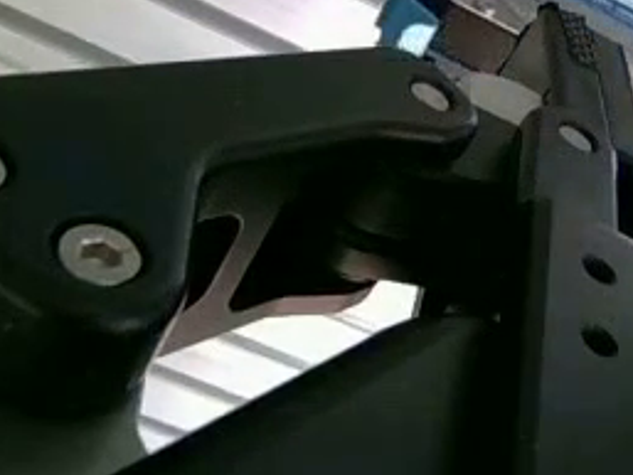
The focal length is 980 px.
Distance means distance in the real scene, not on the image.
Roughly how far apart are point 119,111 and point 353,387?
0.035 meters

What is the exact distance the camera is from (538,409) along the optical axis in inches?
2.96

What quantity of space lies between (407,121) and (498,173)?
0.56 inches

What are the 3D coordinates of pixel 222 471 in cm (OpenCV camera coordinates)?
(-0.6, 1.6, 7.2)

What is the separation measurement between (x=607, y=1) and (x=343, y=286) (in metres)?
0.150

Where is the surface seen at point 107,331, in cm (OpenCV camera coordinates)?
(-1.5, 0.7, 7.6)

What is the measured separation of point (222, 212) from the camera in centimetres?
10.0

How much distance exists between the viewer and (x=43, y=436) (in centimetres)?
8.0

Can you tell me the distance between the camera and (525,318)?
0.281 ft

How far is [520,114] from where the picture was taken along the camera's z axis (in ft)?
0.432

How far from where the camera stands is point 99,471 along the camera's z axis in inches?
3.13

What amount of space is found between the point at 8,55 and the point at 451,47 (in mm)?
263

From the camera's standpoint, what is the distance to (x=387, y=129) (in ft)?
0.349

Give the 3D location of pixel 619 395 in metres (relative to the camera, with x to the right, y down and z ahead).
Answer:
(0.025, 0.013, 0.080)

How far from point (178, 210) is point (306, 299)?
30 millimetres

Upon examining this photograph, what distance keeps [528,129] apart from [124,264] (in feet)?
0.190

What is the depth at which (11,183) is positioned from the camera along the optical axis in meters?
0.084

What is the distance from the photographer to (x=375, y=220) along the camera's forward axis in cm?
11.2
